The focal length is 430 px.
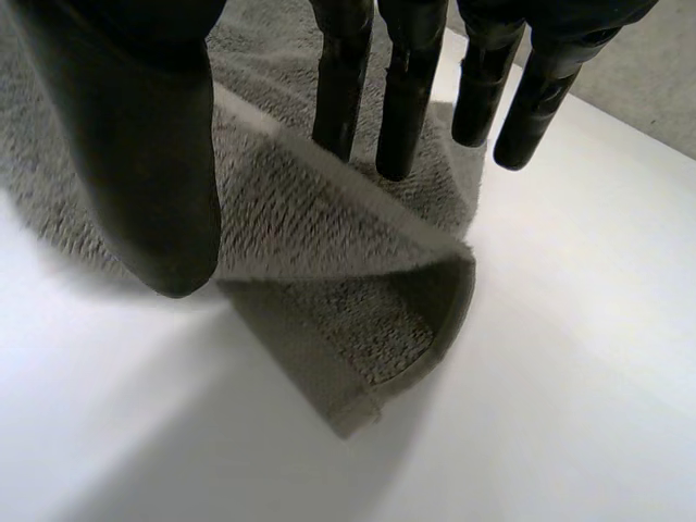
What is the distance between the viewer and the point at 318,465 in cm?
15.3

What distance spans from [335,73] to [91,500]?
6.30 inches

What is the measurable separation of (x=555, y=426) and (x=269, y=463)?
0.126m

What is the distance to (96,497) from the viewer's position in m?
0.130

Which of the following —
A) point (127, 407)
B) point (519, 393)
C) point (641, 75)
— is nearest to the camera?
point (127, 407)

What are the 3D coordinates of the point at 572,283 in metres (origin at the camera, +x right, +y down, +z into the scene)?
(0.138, 0.016, 0.258)

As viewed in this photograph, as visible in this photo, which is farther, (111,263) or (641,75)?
(641,75)

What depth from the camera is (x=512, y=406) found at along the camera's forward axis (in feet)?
0.618

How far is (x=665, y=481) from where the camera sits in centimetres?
18.7

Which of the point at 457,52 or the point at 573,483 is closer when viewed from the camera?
the point at 573,483

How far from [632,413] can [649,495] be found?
3.7 cm

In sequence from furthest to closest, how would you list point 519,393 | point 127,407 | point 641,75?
point 641,75, point 519,393, point 127,407

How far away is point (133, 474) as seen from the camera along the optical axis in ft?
0.447

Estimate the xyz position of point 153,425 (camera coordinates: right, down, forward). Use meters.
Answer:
(-0.065, 0.058, 0.146)

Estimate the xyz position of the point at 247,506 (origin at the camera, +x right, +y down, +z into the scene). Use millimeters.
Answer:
(-32, 82, 140)

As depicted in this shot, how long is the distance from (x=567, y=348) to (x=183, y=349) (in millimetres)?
186

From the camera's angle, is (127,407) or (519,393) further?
(519,393)

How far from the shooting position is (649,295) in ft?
0.905

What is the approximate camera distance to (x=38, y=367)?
0.146 meters

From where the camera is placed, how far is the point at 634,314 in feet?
0.844

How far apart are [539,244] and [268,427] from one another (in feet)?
0.688

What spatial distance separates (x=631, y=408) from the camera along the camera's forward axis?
207 mm

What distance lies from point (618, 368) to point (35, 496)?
0.255 m
